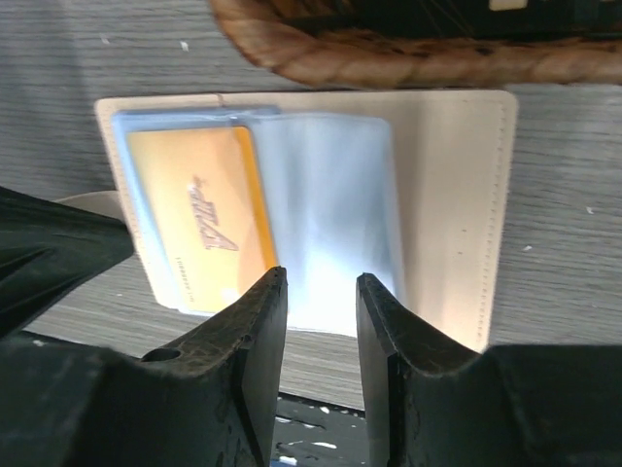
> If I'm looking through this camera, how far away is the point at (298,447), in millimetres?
248 millimetres
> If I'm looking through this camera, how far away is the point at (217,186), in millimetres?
171 millimetres
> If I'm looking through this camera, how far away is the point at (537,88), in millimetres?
125 millimetres
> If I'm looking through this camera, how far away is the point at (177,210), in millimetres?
182 millimetres
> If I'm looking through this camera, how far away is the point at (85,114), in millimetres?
183 millimetres
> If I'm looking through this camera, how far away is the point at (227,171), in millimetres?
166 millimetres
